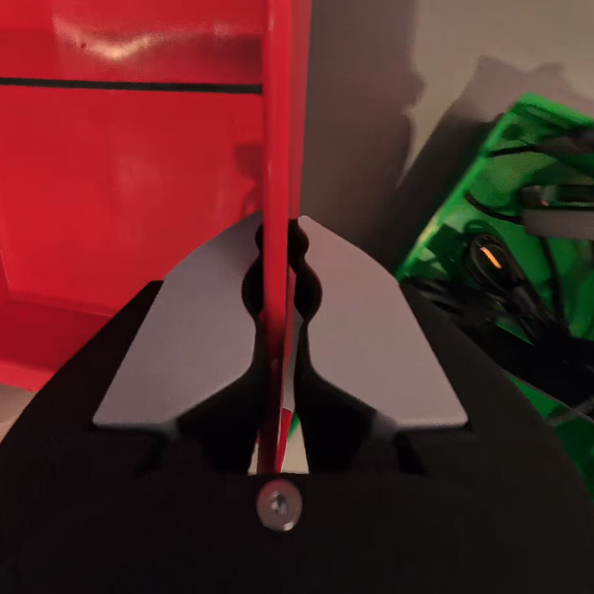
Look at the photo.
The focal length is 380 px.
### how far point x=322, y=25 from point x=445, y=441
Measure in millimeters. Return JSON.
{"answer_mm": 301}

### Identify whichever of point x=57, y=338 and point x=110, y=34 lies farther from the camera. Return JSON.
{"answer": "point x=57, y=338"}

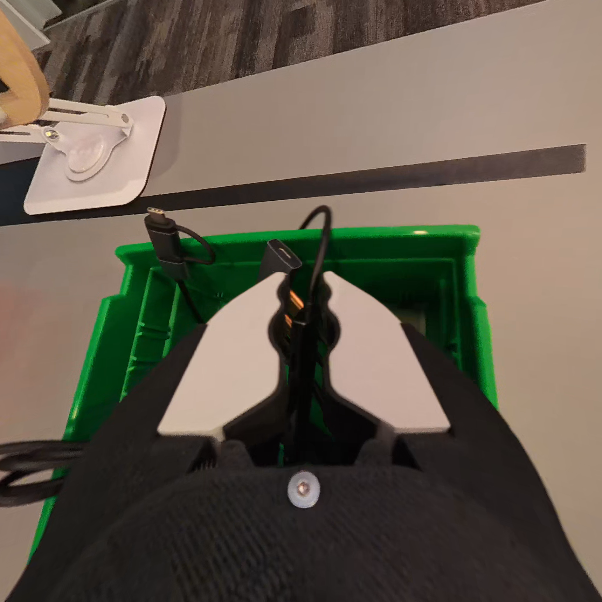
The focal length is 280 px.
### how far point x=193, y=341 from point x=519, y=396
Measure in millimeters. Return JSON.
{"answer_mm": 206}

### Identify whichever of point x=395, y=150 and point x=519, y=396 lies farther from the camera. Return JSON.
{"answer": "point x=395, y=150"}

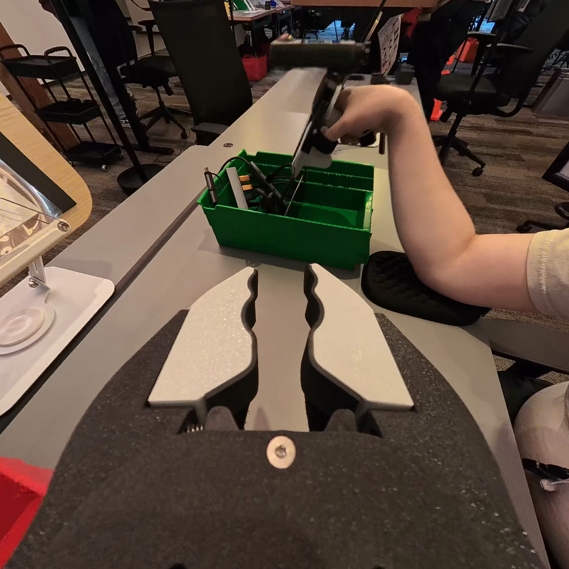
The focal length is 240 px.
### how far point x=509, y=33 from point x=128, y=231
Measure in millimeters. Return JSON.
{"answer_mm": 4520}

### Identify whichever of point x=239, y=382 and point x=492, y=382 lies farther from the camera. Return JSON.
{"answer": "point x=492, y=382"}

